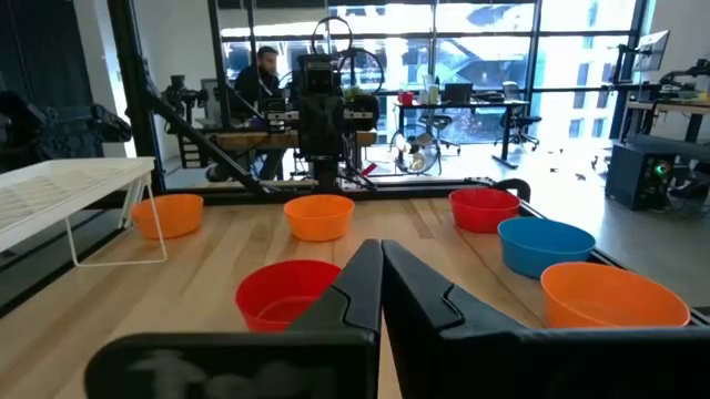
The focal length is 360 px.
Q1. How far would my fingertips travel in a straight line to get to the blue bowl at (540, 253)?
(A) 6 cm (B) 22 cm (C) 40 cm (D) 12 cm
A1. (C) 40 cm

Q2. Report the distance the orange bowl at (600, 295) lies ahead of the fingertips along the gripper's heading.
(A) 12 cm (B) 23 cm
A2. (B) 23 cm

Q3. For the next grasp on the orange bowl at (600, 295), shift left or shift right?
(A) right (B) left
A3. (A) right

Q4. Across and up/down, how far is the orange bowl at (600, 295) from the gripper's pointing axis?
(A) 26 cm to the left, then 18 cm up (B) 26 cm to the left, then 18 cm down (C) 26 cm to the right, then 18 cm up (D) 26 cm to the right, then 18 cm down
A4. (D) 26 cm to the right, then 18 cm down

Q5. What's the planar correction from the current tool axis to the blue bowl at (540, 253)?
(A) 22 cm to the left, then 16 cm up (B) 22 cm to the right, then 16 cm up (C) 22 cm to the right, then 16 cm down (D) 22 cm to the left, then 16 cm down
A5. (C) 22 cm to the right, then 16 cm down

